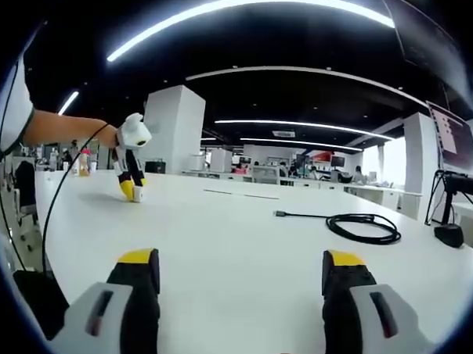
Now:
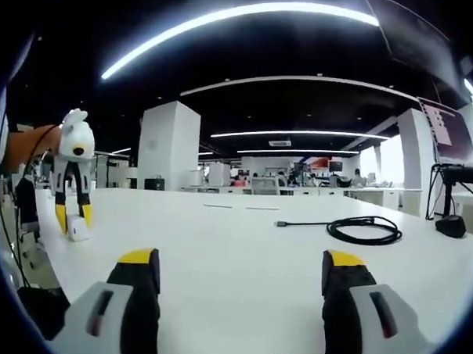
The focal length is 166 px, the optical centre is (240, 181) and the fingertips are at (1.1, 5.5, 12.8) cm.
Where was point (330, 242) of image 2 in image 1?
[329, 237]
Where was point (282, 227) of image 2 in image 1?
[281, 217]
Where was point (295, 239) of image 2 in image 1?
[294, 231]
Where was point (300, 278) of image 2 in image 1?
[296, 271]
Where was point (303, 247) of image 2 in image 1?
[302, 239]
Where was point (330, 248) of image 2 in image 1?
[330, 245]
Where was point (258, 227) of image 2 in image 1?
[257, 215]
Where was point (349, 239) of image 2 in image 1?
[348, 236]
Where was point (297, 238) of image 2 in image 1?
[296, 230]
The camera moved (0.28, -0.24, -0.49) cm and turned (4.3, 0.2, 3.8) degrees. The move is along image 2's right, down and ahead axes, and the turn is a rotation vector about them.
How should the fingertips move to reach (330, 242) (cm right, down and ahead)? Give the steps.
Match in image 1: (329, 237)
Lens distortion: too large to triangulate
Depth by eye: about 22.9 cm
Right of the camera: about 14.8 cm
Down from the camera: about 10.0 cm
Offset = (right, down, depth) - fingertips = (14.8, 10.0, 22.9) - (1.1, 5.5, 12.8) = (13.7, 4.5, 10.1) cm
Between the fingers? no
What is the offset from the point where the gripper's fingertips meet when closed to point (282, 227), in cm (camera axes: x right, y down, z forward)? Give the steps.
Match in image 1: (281, 217)
Lens distortion: small
Without the rotation = (281, 217) rotated by (-4.3, -0.2, -3.8) degrees = (284, 227)
Parallax in x = 284 - 282 = 2 px, too small to triangulate
Depth by eye: about 33.9 cm
Right of the camera: about 9.0 cm
Down from the camera: about 10.0 cm
Offset = (right, down, depth) - fingertips = (9.0, 10.0, 33.9) - (1.1, 5.5, 12.8) = (7.9, 4.5, 21.1) cm
Between the fingers? no
